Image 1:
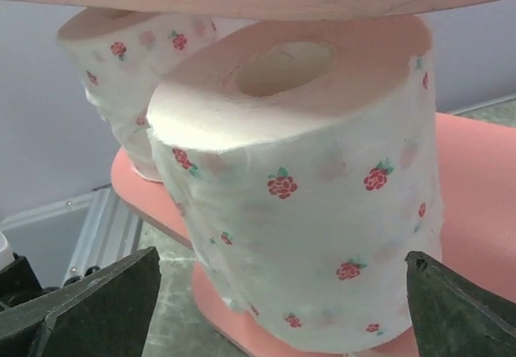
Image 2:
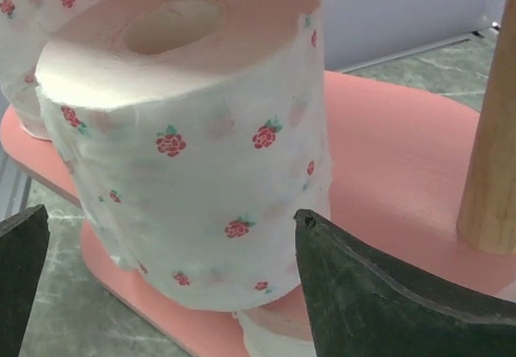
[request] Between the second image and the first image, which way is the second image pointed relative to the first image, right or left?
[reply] Right.
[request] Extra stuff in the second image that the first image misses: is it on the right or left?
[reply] Right.
